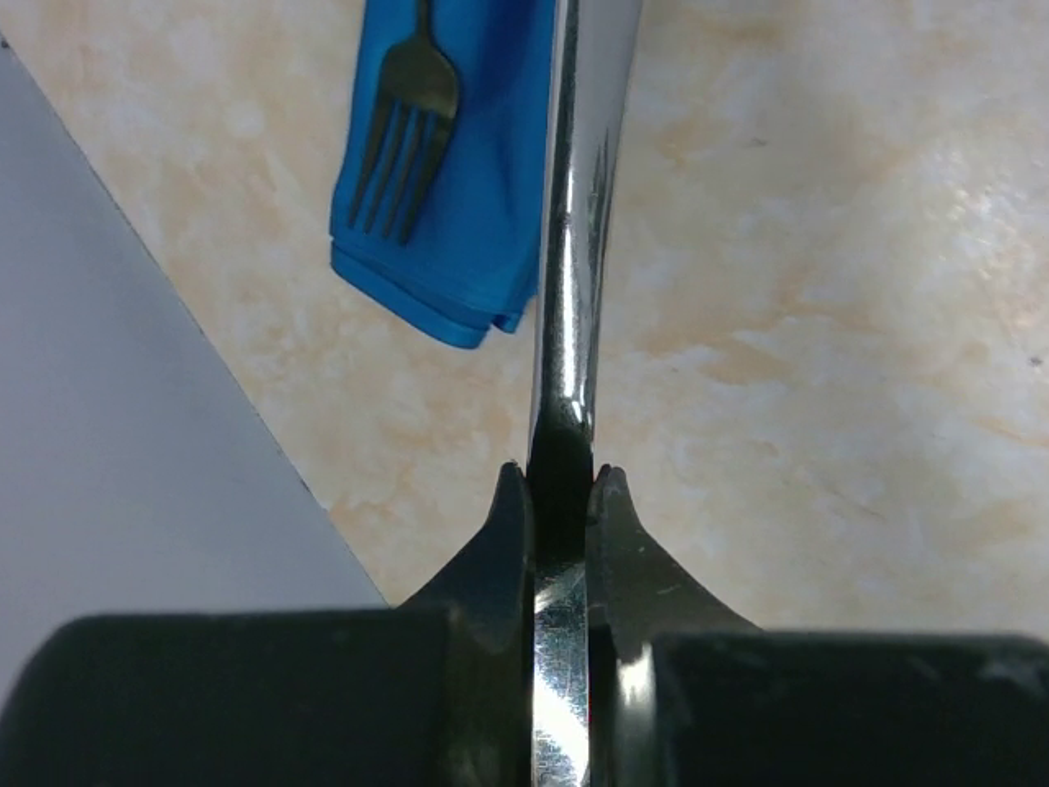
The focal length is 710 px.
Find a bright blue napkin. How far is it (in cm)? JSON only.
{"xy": [449, 279], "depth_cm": 22.6}
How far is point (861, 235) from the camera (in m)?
0.202
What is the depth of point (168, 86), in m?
0.274
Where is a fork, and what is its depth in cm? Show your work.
Position in the image: (417, 94)
Opposite edges: (372, 112), (450, 130)
Size in pixels = sqrt((450 - 372)**2 + (130 - 112)**2) = 80 px
Physical size ~ 2.6 cm
Depth = focal length * physical size / size in pixels = 710 * 2.6 / 80 = 23.1 cm
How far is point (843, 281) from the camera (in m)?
0.209
